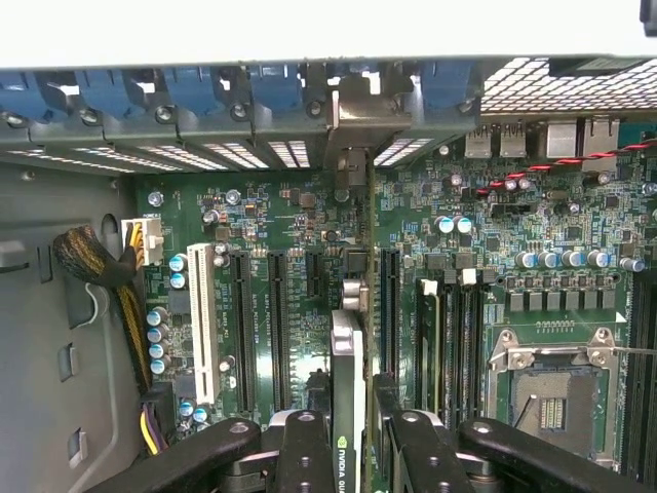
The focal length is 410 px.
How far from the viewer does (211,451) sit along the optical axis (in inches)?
3.56

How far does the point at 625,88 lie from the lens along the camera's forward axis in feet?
0.48

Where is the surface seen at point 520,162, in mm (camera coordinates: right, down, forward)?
(103, -47, 215)

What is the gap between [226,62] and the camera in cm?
6.8

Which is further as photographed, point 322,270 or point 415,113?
point 322,270

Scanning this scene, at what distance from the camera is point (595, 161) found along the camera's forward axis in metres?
0.19

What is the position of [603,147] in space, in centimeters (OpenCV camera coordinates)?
(13.2, -5.0, 19.1)

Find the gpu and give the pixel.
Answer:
(348, 359)

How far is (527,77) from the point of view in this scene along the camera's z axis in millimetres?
133

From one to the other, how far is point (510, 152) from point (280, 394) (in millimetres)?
180

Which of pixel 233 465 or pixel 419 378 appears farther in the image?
pixel 419 378

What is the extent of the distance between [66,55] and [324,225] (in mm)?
162

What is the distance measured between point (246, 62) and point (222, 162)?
114 mm

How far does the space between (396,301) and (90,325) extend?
153 mm

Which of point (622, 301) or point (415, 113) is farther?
point (622, 301)

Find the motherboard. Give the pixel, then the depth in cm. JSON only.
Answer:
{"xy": [258, 216], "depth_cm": 22.1}

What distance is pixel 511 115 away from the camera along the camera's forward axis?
0.18m

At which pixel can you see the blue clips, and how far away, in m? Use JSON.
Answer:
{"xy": [196, 92], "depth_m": 0.098}

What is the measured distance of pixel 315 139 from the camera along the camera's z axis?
0.410ft

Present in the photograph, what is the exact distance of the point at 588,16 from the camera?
0.07 metres
